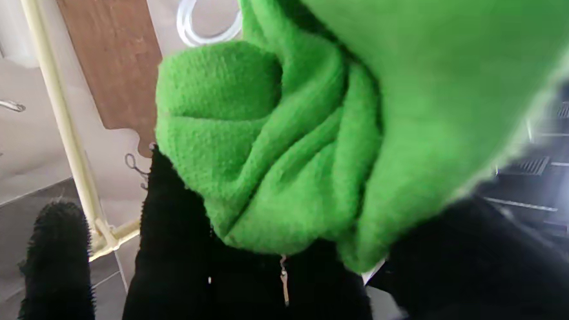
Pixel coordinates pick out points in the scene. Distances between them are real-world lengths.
Question: Distance of the spot at (115, 134) relative to the spot at (287, 197)?
Answer: A string stretched from the spot at (287, 197) to the spot at (115, 134) would measure 0.552 m.

Question: What is the distance between the camera and the spot at (402, 139)?
Answer: From the viewpoint of this photo, the spot at (402, 139) is 0.073 m away.

Question: Could you estimate how much farther the spot at (340, 183) is from the camera than the spot at (493, 46)?
Answer: The additional distance from the camera to the spot at (340, 183), beyond the spot at (493, 46), is 0.020 m.

Question: Which has the lower depth value, the spot at (48, 181) or the spot at (219, 93)?
Answer: The nearer to the camera, of the spot at (48, 181) and the spot at (219, 93), is the spot at (219, 93).

Question: From the camera's point of view, which is nearer: the spot at (287, 197) or the spot at (115, 134)?
Answer: The spot at (287, 197) and the spot at (115, 134) differ in depth, and the closer of them is the spot at (287, 197).

Question: Using depth, how far is the spot at (402, 139) from the spot at (219, 93)?
Answer: The straight-line distance between the spot at (402, 139) and the spot at (219, 93) is 0.042 m.

